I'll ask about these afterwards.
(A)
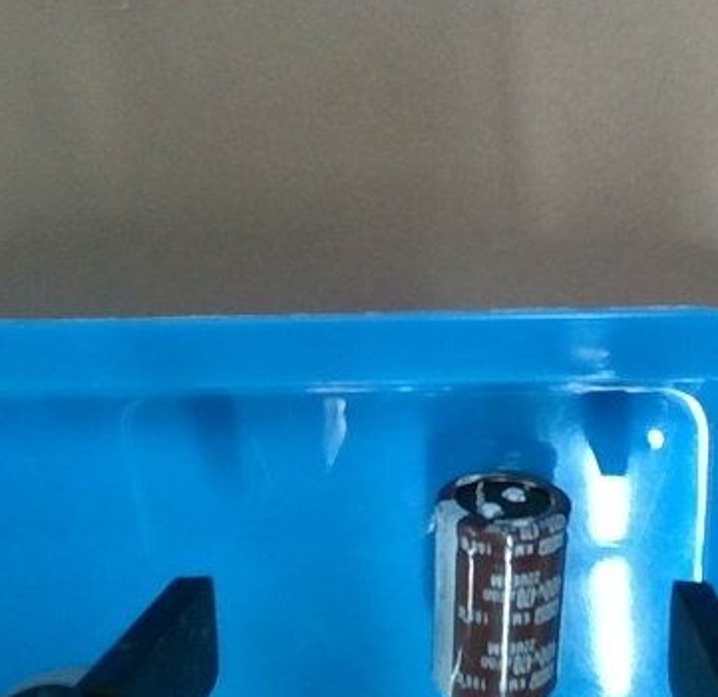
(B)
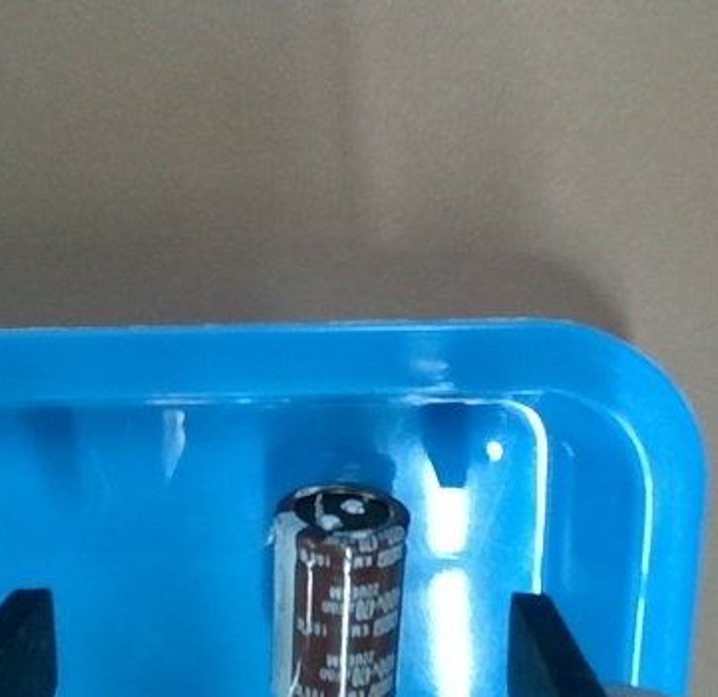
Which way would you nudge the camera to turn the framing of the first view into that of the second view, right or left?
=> Right
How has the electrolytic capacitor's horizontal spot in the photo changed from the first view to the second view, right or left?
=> Left
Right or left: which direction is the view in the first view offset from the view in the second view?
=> Left
